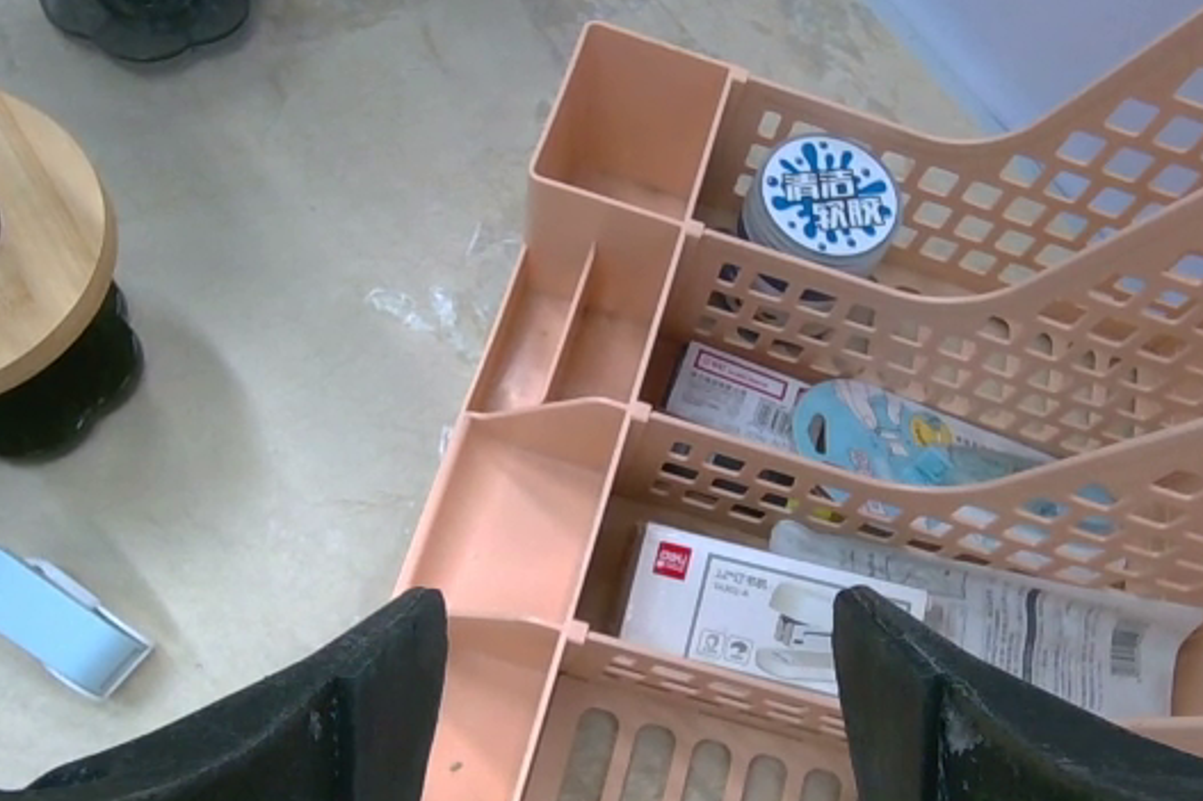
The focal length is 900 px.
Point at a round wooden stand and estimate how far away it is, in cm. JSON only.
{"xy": [19, 348], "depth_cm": 27.6}
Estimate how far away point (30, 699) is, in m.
0.331
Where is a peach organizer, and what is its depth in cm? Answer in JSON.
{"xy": [1119, 281], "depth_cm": 31.2}
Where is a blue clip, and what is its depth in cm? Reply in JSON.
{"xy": [28, 601], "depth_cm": 30.1}
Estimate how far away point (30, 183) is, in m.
0.294
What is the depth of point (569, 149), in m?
0.388
